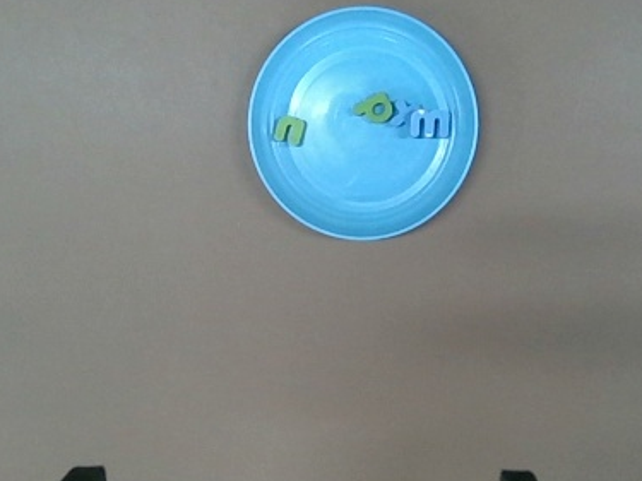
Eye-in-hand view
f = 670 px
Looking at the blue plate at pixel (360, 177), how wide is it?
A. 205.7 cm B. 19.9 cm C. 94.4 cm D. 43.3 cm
B.
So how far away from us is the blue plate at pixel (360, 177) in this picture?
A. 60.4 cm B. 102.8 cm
A.
